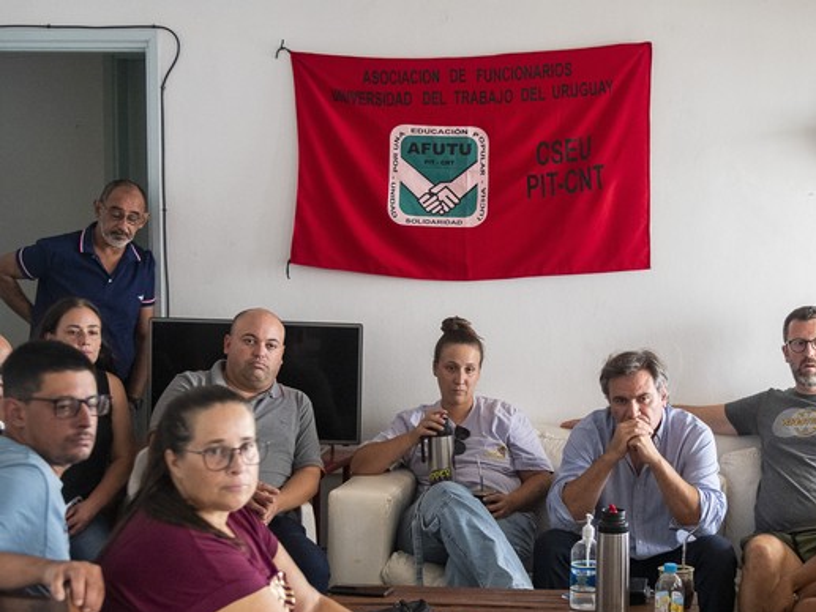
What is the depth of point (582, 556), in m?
3.40
